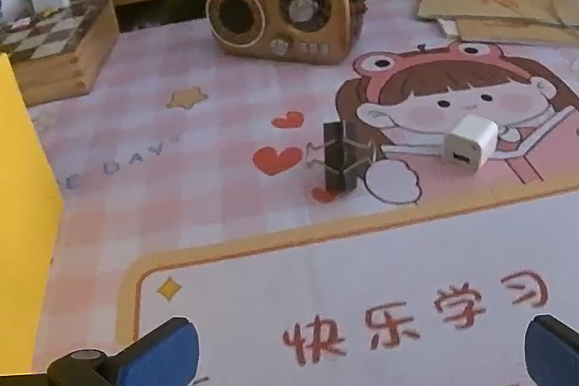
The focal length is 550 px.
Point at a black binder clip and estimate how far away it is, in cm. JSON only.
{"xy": [342, 153], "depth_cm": 31.7}
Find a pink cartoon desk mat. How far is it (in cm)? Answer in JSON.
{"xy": [376, 270], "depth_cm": 28.7}
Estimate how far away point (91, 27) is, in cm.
47.1
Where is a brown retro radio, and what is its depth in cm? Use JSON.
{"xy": [281, 7], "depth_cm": 43.8}
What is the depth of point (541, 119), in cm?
39.7
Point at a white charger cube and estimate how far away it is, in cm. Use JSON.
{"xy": [470, 139], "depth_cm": 33.3}
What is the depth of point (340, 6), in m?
0.427
